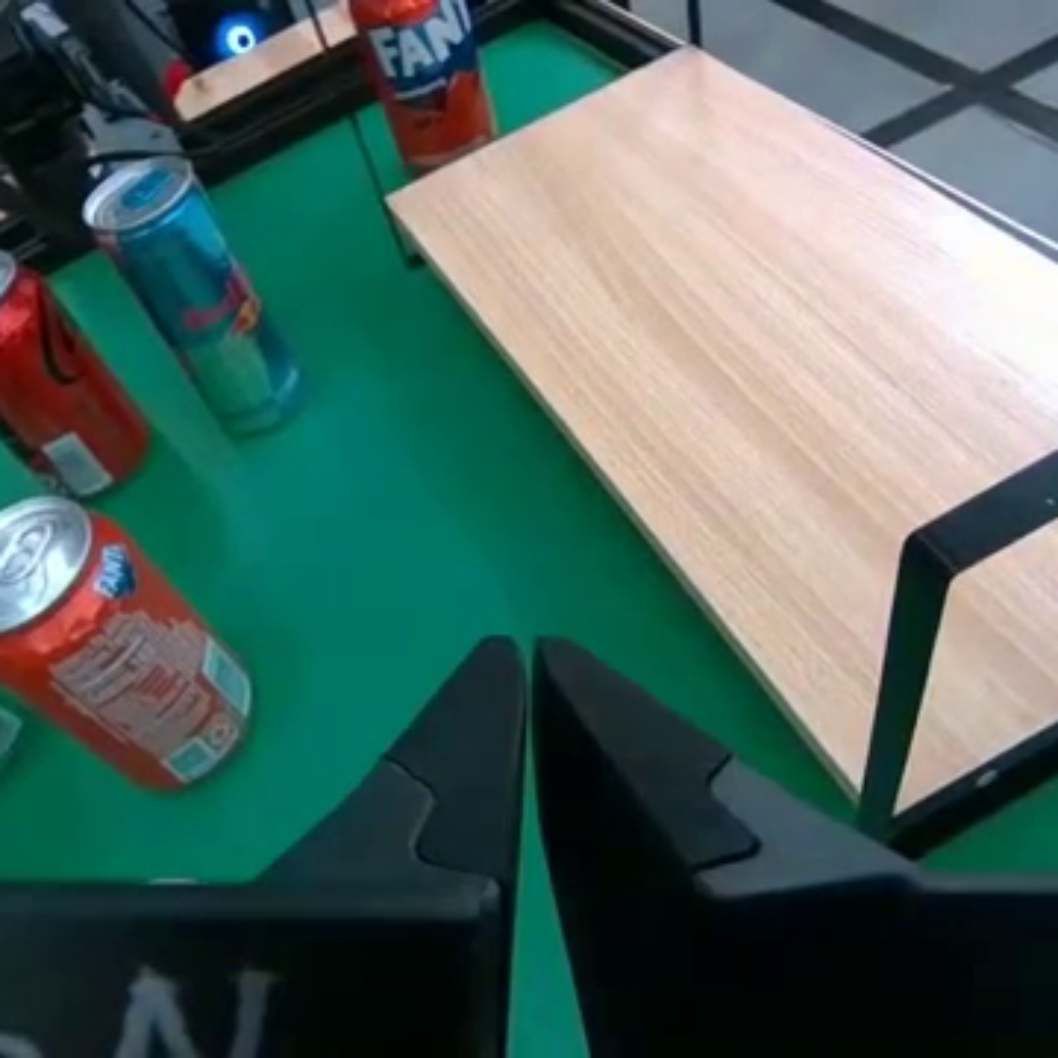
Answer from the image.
Operator: If the wrist camera were aimed at the red Fanta can located at (418, 60), which way should it pan to aim at the blue-silver can located at (151, 221), right or left?
Robot: left
Operator: If the blue-silver can located at (151, 221) were mistakenly moved to exactly where the red Fanta can located at (418, 60) is, would it shift to the right or left?
Robot: right
Operator: If a level laser beam moves downward across the image from its top, which of the red Fanta can located at (418, 60) or the blue-silver can located at (151, 221) does it cross first?
Robot: the red Fanta can
Operator: Would a line sliding down from the top of the photo reach the red Fanta can located at (418, 60) before the blue-silver can located at (151, 221)?
Robot: yes
